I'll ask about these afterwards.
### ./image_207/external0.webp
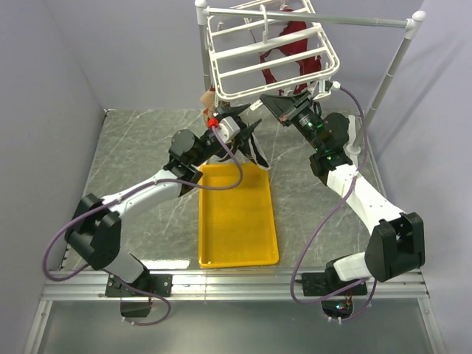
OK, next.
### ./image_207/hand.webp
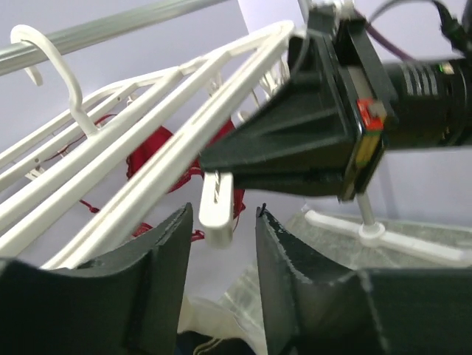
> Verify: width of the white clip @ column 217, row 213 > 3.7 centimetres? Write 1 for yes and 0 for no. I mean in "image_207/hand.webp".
0
